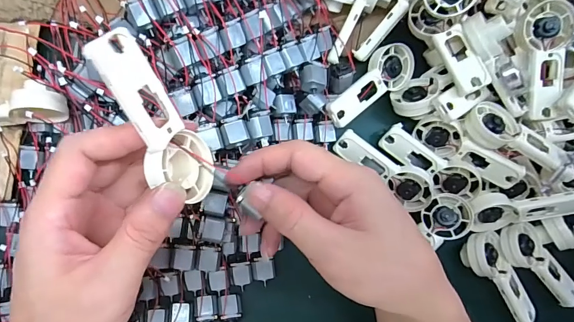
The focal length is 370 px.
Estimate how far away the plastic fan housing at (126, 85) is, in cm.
19.1
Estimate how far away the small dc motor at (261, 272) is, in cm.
31.8
